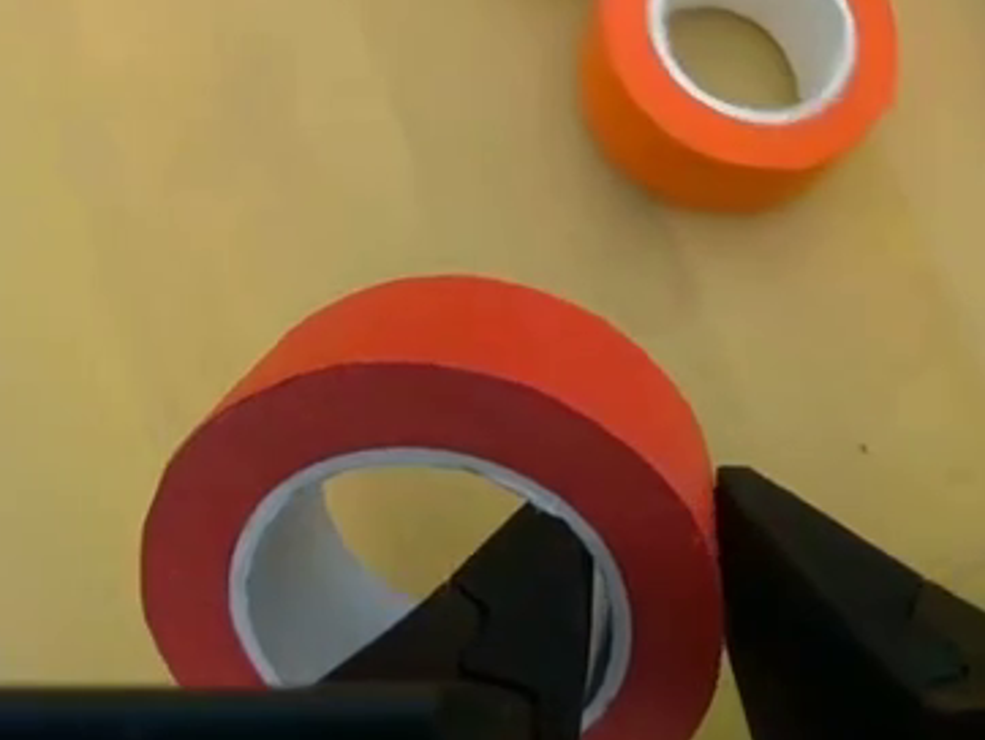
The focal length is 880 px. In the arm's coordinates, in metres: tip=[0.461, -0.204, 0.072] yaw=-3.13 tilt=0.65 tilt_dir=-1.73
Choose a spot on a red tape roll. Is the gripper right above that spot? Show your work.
Red tape roll: pixel (439, 499)
Where the gripper would land: (648, 504)
Gap right in the image ≈ -0.027 m
Gap up in the image ≈ 0.007 m
Image right, in the arm's axes = (cos(yaw), sin(yaw)) = (cos(-3.13), sin(-3.13)) = (-1.000, -0.012)
Image up, in the arm's axes = (-sin(yaw), cos(yaw)) = (0.012, -1.000)
Move = gap right × image right + gap up × image up = -0.027 × (-1.000, -0.012) + 0.007 × (0.012, -1.000) = (0.027, -0.007) m
New position = tip + move = (0.461, -0.204) + (0.027, -0.007) = (0.488, -0.211) m
Length of the move = √(0.027² + (-0.007)²) = 0.028 m
Lined up (within 0.02 m)? 0.028 ≥ 0.02, so no
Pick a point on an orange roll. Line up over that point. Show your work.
Orange roll: pixel (749, 44)
Where the gripper would land: (648, 504)
Gap right in the image ≈ 0.039 m
Gap up in the image ≈ 0.112 m
Image right, in the arm's axes = (cos(yaw), sin(yaw)) = (cos(-3.13), sin(-3.13)) = (-1.000, -0.012)
Image up, in the arm's axes = (-sin(yaw), cos(yaw)) = (0.012, -1.000)
Move = gap right × image right + gap up × image up = 0.039 × (-1.000, -0.012) + 0.112 × (0.012, -1.000) = (-0.038, -0.112) m
New position = tip + move = (0.461, -0.204) + (-0.038, -0.112) = (0.423, -0.316) m
Length of the move = √((-0.038)² + (-0.112)²) = 0.118 m
Lined up before moving (within 0.02 m)? 0.118 ≥ 0.02, so no
